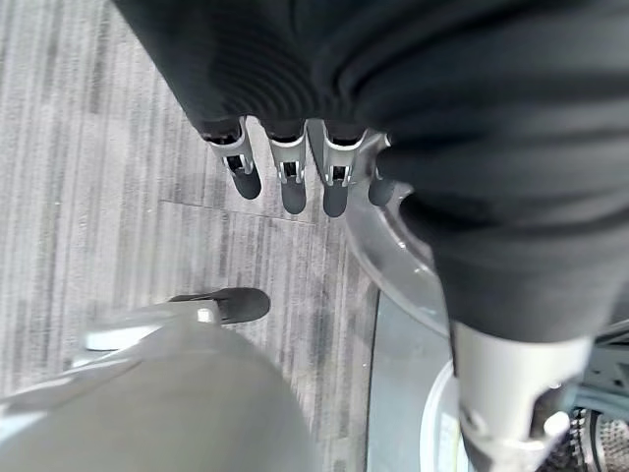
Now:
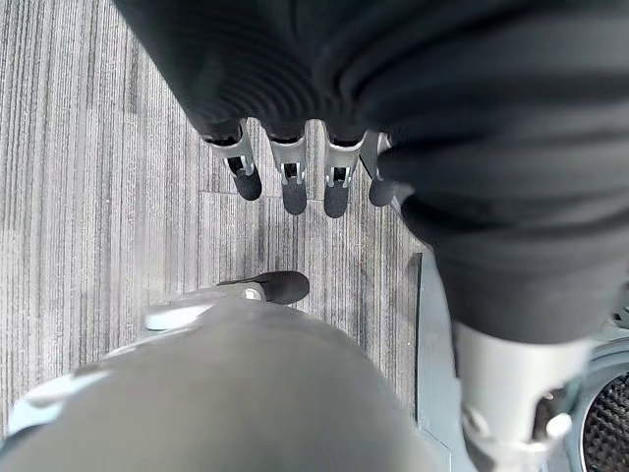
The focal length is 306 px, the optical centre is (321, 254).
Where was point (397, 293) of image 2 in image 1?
[356, 315]
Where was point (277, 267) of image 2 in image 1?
[238, 284]
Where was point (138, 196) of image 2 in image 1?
[92, 200]
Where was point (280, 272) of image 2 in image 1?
[241, 289]
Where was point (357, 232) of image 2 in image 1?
[321, 253]
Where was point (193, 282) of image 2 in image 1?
[146, 296]
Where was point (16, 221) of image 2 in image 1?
out of view
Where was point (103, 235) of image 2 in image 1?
[49, 239]
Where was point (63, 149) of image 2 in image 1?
[11, 145]
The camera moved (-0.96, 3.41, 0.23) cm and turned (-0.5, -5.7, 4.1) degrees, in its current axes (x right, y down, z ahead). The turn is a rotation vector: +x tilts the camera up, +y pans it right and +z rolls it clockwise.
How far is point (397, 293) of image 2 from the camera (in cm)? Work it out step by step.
In image 1: (356, 315)
Lens distortion: small
Corrected for the turn = (356, 315) rotated by (0.5, 5.7, -4.1) degrees = (391, 309)
Disparity in y = 309 - 293 = 16 px
Pixels from centre = 309 - 254 = 55 px
Depth = (focal length * move down - pixels from centre * move ahead) / disparity = (306 * 3.41 - 55 * 0.23) / 16 = (1043.46 - 12.65) / 16 = 1030.81 / 16 = 64.4 cm
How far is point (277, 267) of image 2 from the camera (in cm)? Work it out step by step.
In image 1: (238, 284)
Lens distortion: small
Corrected for the turn = (238, 284) rotated by (0.5, 5.7, -4.1) degrees = (272, 285)
Disparity in y = 285 - 267 = 18 px
Pixels from centre = 285 - 254 = 31 px
Depth = (focal length * move down - pixels from centre * move ahead) / disparity = (306 * 3.41 - 31 * 0.23) / 18 = (1043.46 - 7.13) / 18 = 1036.33 / 18 = 57.6 cm
